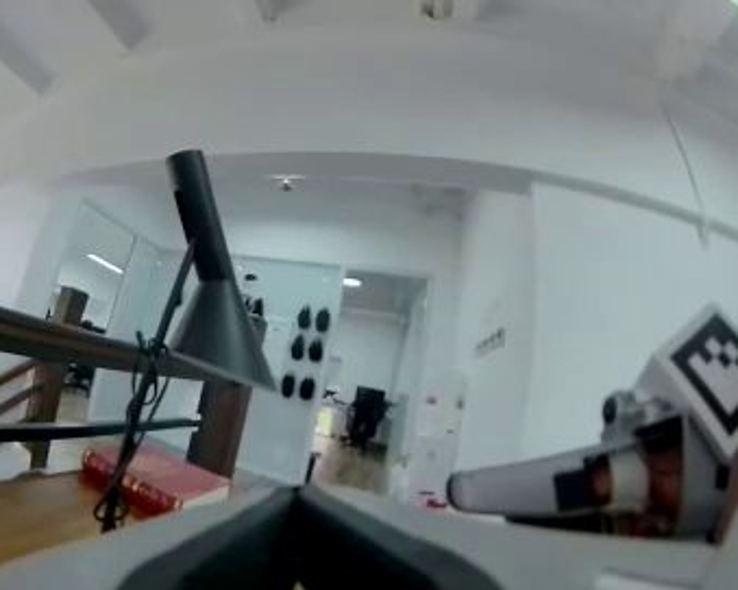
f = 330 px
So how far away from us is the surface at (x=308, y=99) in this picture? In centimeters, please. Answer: 188.0
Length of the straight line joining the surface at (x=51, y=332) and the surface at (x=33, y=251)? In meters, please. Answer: 2.987
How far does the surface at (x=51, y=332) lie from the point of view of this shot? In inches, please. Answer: 18.1
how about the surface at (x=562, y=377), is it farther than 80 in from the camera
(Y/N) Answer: N
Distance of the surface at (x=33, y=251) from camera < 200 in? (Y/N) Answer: Y
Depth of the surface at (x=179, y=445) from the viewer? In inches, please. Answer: 129.0
